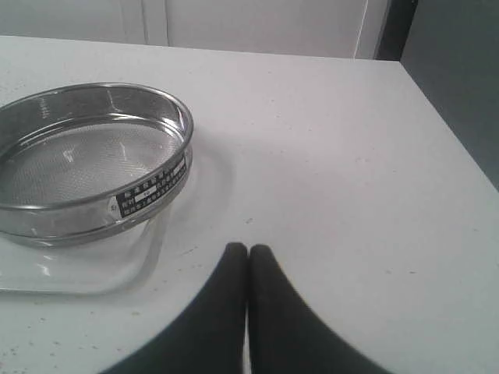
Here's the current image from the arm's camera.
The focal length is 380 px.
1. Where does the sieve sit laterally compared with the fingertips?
left: 6.2 inches
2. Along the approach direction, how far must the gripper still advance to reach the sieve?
11.4 inches
